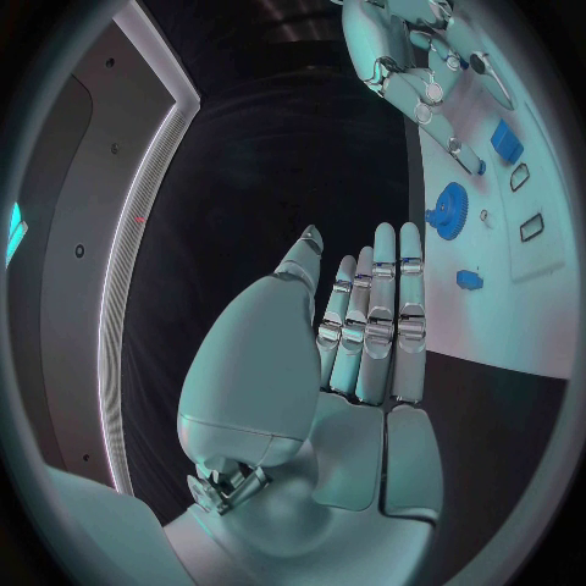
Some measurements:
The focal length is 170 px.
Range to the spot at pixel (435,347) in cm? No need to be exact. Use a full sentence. The estimated depth of the spot at pixel (435,347) from the camera is 16cm.
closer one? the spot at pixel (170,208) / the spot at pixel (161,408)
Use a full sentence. For the spot at pixel (170,208) versus the spot at pixel (161,408), closer to the camera is the spot at pixel (161,408).
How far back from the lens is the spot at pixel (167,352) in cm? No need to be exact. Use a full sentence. The spot at pixel (167,352) appears at a camera distance of 67cm.
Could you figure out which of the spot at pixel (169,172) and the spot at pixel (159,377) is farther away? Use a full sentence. Of the two, the spot at pixel (169,172) and the spot at pixel (159,377), the farther is the spot at pixel (169,172).
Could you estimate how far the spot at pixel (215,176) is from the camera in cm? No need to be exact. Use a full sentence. The z-distance from the camera to the spot at pixel (215,176) is 71cm.
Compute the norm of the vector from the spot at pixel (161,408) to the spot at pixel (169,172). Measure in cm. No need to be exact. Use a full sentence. The vector from the spot at pixel (161,408) to the spot at pixel (169,172) has a length of 122cm.
